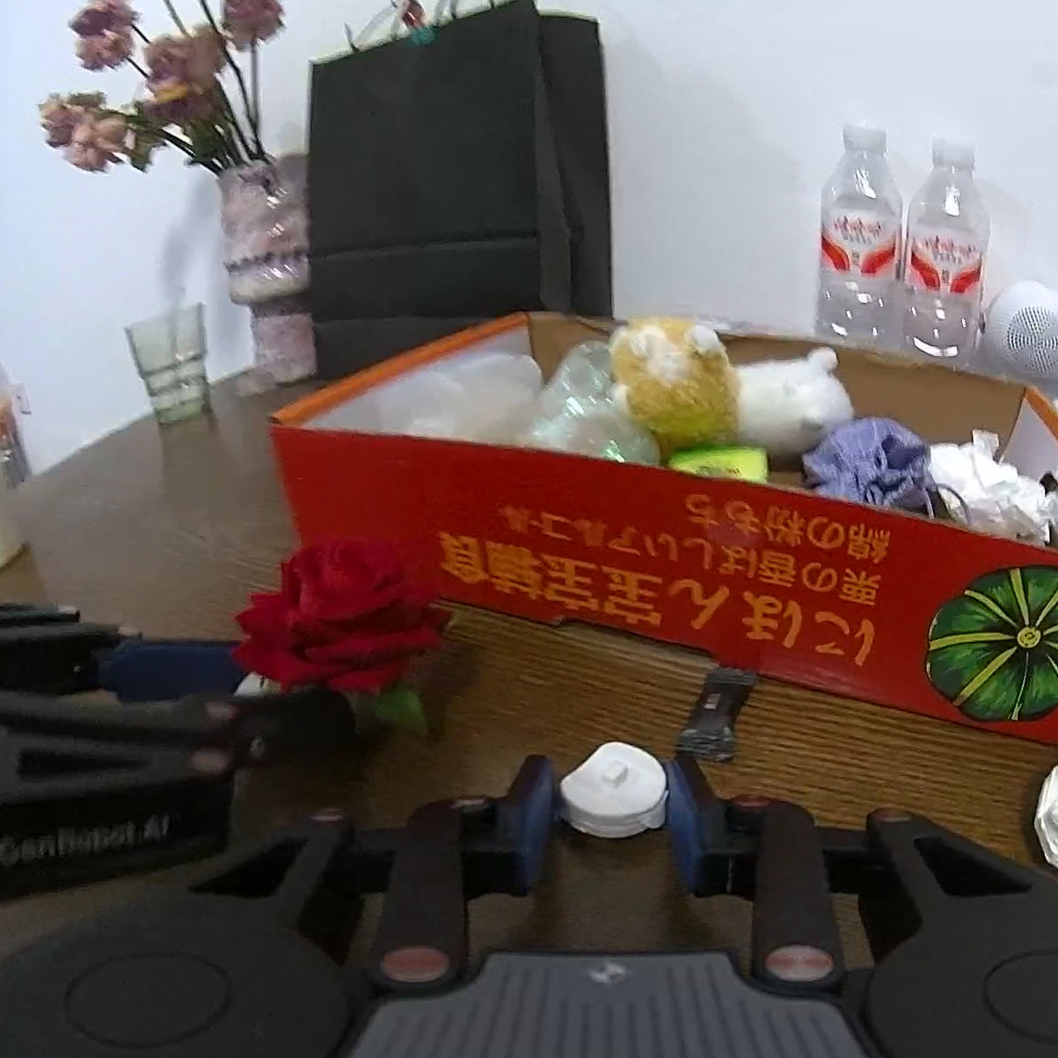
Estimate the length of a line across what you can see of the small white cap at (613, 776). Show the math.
Actual size ≈ 2.4 cm
Edge pixels: (613, 741), (613, 838)
Apparent size = 838 − 741 = 97 px
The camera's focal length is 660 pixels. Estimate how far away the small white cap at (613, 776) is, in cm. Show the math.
Depth = focal length × actual size ÷ apparent size = 660 × 2.4 ÷ 97 = 16.3 cm
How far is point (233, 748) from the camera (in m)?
0.12
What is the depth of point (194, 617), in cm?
24.8
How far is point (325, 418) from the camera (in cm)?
26.1
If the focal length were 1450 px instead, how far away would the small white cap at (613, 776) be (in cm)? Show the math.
Depth = focal length × actual size ÷ apparent size = 1450 × 2.4 ÷ 97 = 35.9 cm
